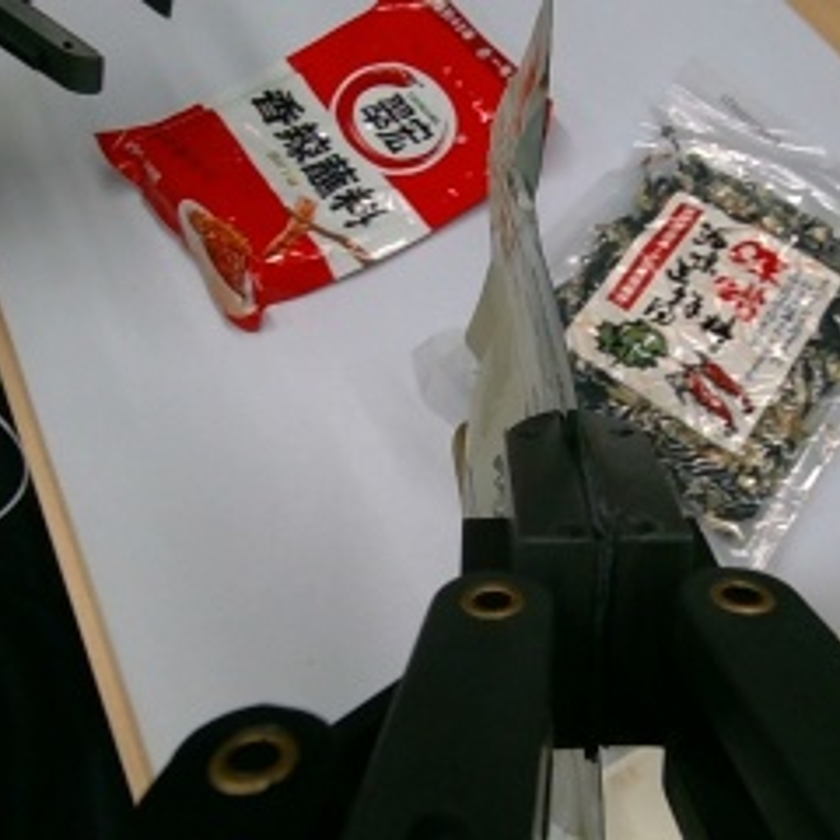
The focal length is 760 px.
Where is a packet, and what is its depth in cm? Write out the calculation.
Pixel: (316, 166)
Edge pixels: (177, 231), (501, 56)
Span in the image = √((501 - 177)² + (231 - 56)²) = 368 px
Actual span ≈ 20.8 cm
Distance = focal length · actual span / span in the image = 760 · 20.8 / 368 = 43.0 cm
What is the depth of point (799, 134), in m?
0.433
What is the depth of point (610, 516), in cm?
8.4
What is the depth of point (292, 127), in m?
0.432
